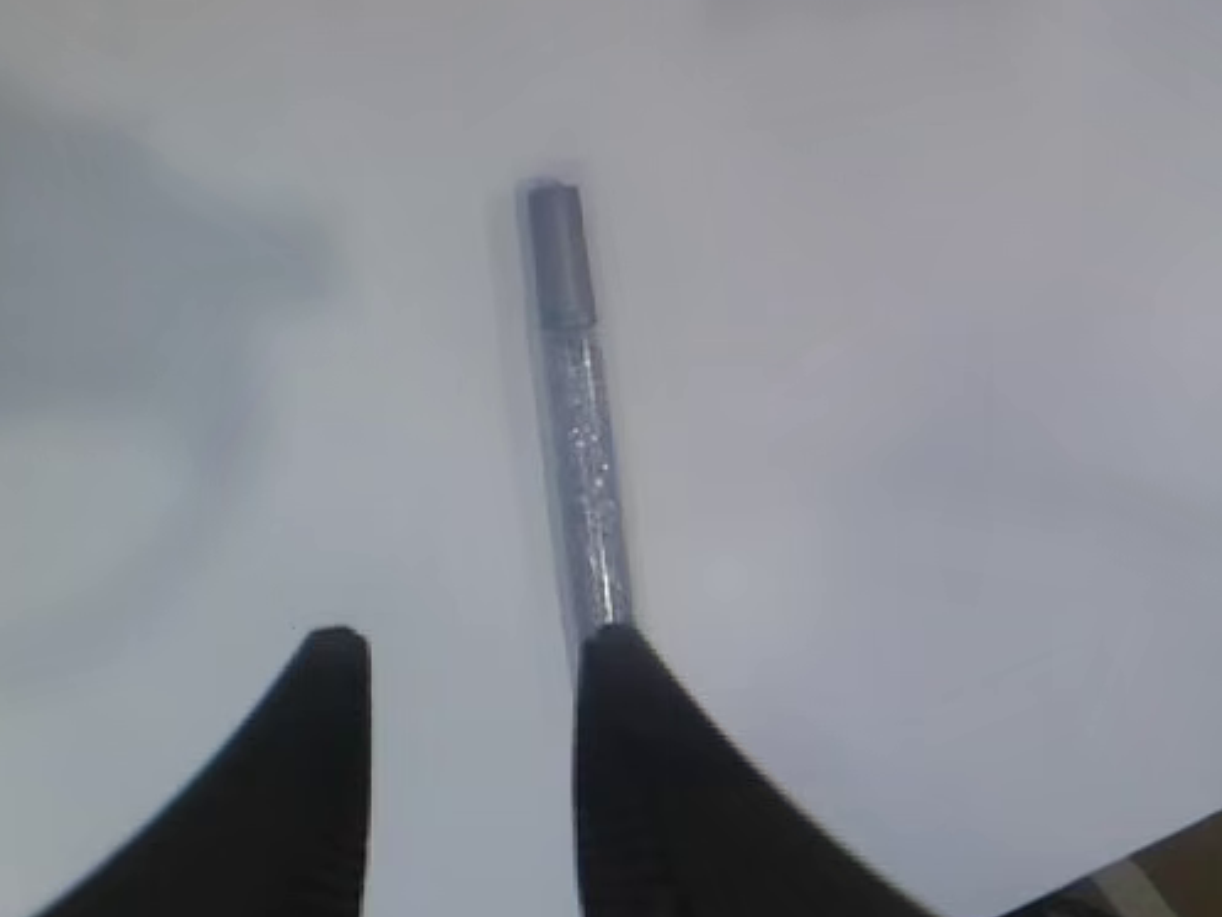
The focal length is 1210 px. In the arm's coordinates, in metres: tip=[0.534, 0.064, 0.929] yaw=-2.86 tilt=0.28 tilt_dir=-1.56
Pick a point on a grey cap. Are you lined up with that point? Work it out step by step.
Grey cap: at (564, 291)
Going straight down, the gripper lands at: (412, 456)
Error right in the image ~ 0.034 m
Error up in the image ~ 0.039 m
Image right, in the arm's axes = (cos(yaw), sin(yaw)) = (cos(-2.86), sin(-2.86)) = (-0.961, -0.278)
Image up, in the arm's axes = (-sin(yaw), cos(yaw)) = (0.278, -0.961)
Move = error right * image right + error up * image up = 0.034 * (-0.961, -0.278) + 0.039 * (0.278, -0.961) = (-0.022, -0.047) m
New position = tip + move = (0.534, 0.064) + (-0.022, -0.047) = (0.512, 0.017) m
Distance to move = sqrt((-0.022)**2 + (-0.047)**2) = 0.052 m
Lined up (within 0.02 m)? 0.052 >= 0.02, so no
